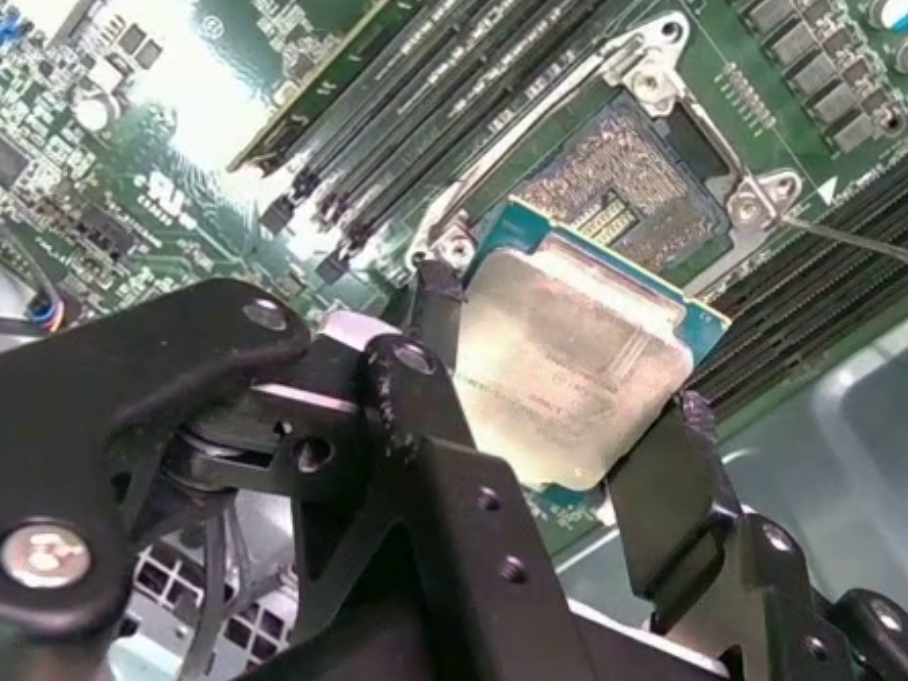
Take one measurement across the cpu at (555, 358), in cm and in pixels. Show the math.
Real size ≈ 4.2 cm
Edge pixels: (460, 301), (654, 418)
Apparent size = √((654 − 460)² + (418 − 301)²) = 227 px
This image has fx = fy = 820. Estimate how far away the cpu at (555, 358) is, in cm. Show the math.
Distance from the camera = focal length × real size ÷ apparent size = 820 × 4.2 ÷ 227 = 15.2 cm
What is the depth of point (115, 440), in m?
0.074
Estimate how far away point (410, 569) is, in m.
0.088
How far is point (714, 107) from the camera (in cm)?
22.3
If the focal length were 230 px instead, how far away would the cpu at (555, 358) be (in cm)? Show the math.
Distance from the camera = focal length × real size ÷ apparent size = 230 × 4.2 ÷ 227 = 4.3 cm
